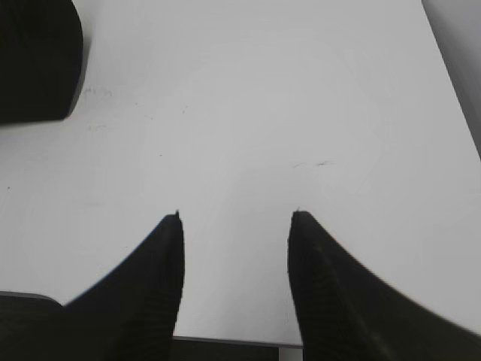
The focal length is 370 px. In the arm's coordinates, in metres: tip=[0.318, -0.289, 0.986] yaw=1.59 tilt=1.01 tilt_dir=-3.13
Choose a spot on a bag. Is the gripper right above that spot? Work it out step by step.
Bag: pixel (37, 61)
Where the gripper would land: (230, 345)
Error right in the image ≈ -0.187 m
Error up in the image ≈ 0.246 m
Image right, in the arm's axes = (cos(yaw), sin(yaw)) = (cos(1.59), sin(1.59)) = (-0.019, 1.000)
Image up, in the arm's axes = (-sin(yaw), cos(yaw)) = (-1.000, -0.019)
Move = error right × image right + error up × image up = -0.187 × (-0.019, 1.000) + 0.246 × (-1.000, -0.019) = (-0.242, -0.192) m
Goal = tip + move = (0.318, -0.289) + (-0.242, -0.192) = (0.076, -0.481) m
Length of the move = √((-0.242)² + (-0.192)²) = 0.309 m
Lined up (within 0.02 m)? 0.309 ≥ 0.02, so no
